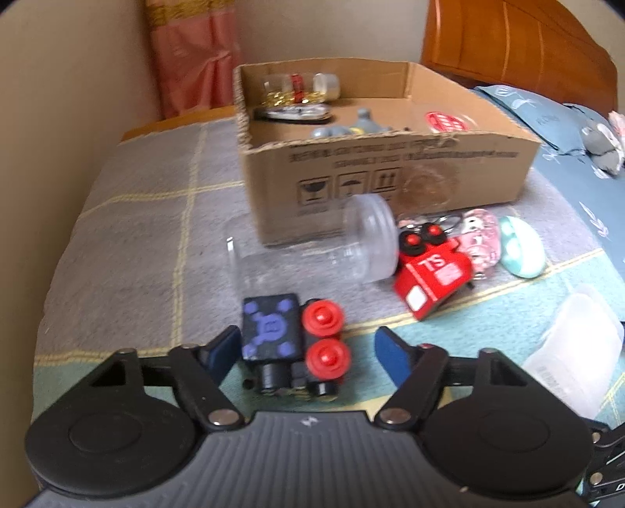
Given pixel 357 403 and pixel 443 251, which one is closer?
pixel 357 403

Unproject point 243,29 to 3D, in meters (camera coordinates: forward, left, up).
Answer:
(0.738, 0.224, 0.791)

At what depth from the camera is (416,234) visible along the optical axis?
0.17 metres

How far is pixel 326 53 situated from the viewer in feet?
2.85

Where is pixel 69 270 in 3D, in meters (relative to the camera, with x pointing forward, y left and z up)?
(0.177, 0.195, -0.006)

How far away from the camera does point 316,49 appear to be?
0.85 meters

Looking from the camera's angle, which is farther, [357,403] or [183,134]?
[183,134]

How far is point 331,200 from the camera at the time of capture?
0.18m

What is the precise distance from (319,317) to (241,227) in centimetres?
10.8

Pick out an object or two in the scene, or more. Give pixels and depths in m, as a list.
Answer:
- box [391, 184]: 0.181 m
- black toy [291, 342]: 0.128 m

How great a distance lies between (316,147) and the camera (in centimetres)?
14.7

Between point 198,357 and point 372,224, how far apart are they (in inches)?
4.15

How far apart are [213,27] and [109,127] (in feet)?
1.23

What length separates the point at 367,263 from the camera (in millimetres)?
159

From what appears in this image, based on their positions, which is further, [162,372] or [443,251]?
[443,251]

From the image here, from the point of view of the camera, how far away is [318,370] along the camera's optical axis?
12.1 cm

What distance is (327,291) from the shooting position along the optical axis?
0.587 ft

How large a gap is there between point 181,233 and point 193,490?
7.77 inches
